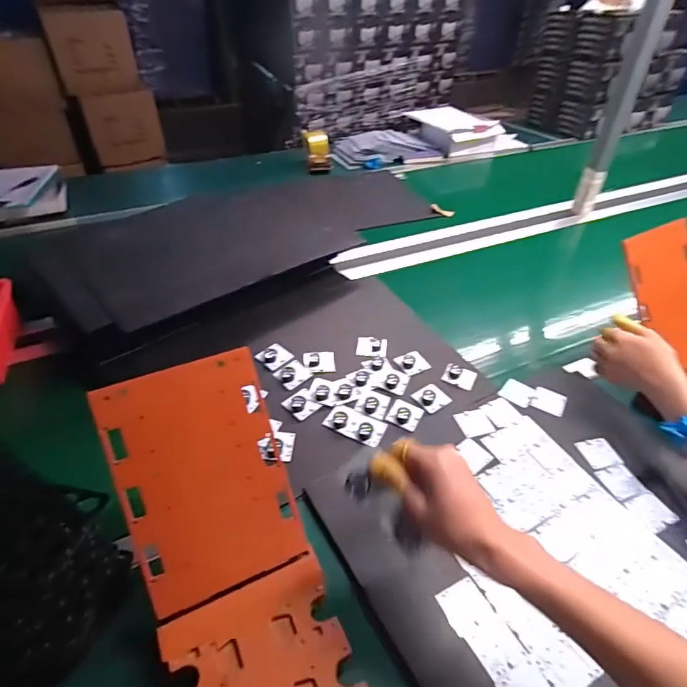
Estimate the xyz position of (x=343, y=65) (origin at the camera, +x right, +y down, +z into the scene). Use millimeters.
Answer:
(1, -1306, 2133)

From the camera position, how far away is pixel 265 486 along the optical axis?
1.579ft

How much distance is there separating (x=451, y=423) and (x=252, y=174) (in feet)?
3.600

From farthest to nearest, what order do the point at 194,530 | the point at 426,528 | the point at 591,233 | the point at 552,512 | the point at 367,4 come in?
the point at 367,4 → the point at 591,233 → the point at 552,512 → the point at 194,530 → the point at 426,528

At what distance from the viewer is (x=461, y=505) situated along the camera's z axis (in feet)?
1.246

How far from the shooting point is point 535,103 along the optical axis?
5.738ft

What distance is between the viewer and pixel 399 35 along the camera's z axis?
2.142 meters

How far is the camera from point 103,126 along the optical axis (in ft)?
6.939

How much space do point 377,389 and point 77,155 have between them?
230.4 cm

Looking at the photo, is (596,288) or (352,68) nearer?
(596,288)

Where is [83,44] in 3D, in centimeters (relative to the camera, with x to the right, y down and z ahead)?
(-109.4, -125.9, 191.1)

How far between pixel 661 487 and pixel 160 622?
0.615 m

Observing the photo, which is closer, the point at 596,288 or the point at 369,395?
the point at 369,395

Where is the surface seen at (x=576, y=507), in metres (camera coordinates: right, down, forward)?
(0.297, 0.209, 0.580)

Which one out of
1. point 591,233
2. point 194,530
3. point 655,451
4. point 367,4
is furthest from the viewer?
point 367,4

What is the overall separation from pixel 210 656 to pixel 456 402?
463 mm

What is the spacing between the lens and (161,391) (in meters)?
0.460

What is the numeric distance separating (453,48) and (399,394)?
220.1 cm

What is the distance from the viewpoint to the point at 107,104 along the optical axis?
2.053 metres

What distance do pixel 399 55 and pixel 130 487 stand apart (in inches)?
94.60

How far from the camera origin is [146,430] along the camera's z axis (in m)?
0.452

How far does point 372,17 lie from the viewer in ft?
6.694
